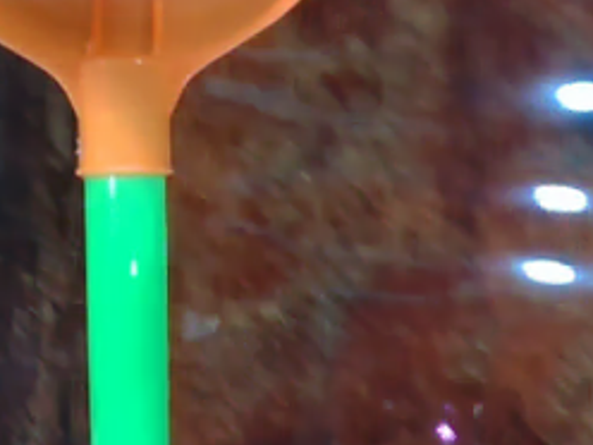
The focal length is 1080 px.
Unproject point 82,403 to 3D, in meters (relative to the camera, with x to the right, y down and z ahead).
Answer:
(-0.067, 0.057, 0.332)

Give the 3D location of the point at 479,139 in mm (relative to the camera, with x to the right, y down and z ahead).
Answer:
(53, -24, 330)

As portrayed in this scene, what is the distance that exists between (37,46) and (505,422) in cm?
22.7

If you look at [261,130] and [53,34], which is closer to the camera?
[53,34]

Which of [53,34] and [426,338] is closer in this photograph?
[53,34]

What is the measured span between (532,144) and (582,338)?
0.201 feet

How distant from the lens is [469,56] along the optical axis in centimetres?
32.6

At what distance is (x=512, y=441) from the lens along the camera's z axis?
1.135 feet

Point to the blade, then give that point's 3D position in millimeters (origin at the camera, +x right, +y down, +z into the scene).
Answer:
(142, 22), at (-24, -31, 165)

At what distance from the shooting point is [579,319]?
34.1 centimetres

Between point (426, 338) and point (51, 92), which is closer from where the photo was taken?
point (51, 92)

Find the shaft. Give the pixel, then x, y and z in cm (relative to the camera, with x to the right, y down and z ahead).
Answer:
(130, 345), at (-2.4, 1.8, 15.6)

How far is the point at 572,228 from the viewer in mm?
337

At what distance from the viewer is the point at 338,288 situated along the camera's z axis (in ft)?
1.096

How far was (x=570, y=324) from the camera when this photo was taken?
34.1cm

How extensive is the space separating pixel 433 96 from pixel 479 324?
0.231 ft

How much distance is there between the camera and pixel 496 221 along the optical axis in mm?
334

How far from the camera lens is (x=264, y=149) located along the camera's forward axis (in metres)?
0.326
